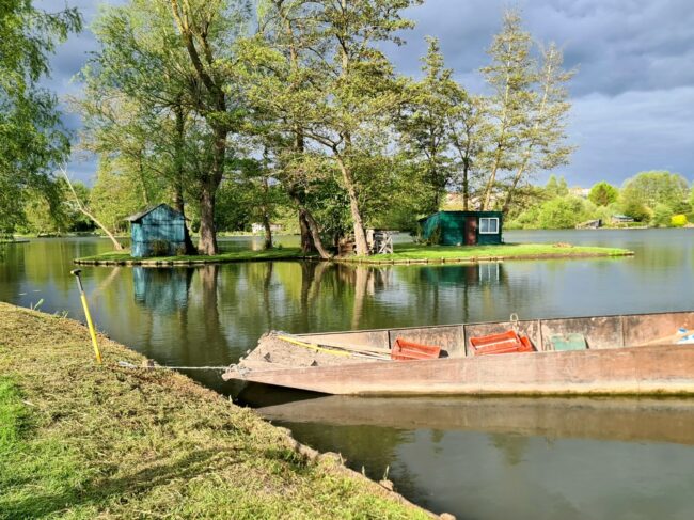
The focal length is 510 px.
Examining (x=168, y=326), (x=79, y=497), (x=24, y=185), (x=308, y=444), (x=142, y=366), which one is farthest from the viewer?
(x=168, y=326)

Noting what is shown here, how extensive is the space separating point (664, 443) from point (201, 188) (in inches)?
1636

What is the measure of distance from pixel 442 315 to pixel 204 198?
3084 centimetres

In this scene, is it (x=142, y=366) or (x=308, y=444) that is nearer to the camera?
(x=308, y=444)

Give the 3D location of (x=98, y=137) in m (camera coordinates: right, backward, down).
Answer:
(-20.61, -42.31, -10.19)

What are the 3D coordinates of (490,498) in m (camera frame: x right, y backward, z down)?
(1.93, -6.85, 3.20)

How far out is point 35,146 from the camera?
13352 millimetres

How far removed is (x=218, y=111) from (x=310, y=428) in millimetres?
35182

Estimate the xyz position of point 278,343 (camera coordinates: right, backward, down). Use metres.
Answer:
(-1.69, -12.48, 2.04)

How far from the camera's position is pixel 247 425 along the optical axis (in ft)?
26.9

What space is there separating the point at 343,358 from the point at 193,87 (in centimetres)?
3510

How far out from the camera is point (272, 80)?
33.9 m

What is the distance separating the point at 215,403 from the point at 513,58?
53.4 meters

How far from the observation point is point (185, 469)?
6.05 m

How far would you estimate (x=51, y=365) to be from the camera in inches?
398

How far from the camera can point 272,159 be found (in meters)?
40.2

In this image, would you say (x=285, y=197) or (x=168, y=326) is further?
(x=285, y=197)

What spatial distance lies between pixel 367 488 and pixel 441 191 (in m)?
53.1

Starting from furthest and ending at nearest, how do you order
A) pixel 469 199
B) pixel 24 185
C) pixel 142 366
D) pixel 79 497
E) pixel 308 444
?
pixel 469 199
pixel 24 185
pixel 142 366
pixel 308 444
pixel 79 497

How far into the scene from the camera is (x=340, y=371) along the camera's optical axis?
10.8m

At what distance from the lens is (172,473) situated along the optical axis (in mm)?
5938

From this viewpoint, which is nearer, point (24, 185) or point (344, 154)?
point (24, 185)

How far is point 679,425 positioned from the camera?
9.21 metres
